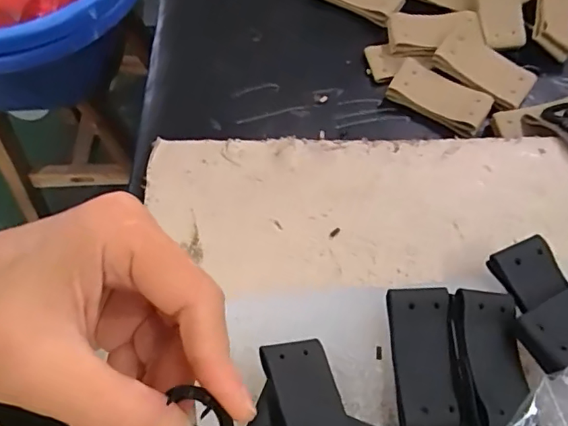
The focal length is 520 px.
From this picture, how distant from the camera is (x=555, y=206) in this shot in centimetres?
28.5

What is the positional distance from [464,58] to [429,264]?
15.2cm

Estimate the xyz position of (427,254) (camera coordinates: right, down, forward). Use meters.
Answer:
(0.075, 0.022, 0.271)

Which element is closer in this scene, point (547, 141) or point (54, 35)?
point (547, 141)

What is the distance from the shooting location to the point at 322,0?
1.289 ft

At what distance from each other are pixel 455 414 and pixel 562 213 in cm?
14.1

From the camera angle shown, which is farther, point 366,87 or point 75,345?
point 366,87

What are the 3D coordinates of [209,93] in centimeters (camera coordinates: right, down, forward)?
(-5.0, -7.9, 35.8)

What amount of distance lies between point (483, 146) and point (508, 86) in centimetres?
5.8

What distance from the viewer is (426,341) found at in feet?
0.710

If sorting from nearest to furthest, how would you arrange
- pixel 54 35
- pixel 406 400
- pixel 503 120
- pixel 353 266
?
pixel 406 400 → pixel 353 266 → pixel 503 120 → pixel 54 35

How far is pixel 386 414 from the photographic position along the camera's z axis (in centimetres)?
21.3

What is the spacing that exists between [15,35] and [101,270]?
0.348 meters

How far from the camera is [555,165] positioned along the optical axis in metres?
0.298

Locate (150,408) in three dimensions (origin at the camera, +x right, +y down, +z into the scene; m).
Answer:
(-0.041, 0.060, 0.154)

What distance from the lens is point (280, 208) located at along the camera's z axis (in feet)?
0.932

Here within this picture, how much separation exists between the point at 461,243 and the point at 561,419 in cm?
10.2

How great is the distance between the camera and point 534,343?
0.208 metres

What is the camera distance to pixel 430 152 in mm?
303

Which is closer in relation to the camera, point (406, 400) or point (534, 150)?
point (406, 400)

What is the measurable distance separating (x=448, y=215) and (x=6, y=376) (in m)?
0.219

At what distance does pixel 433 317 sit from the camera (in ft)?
0.727

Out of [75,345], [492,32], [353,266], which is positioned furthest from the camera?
[492,32]
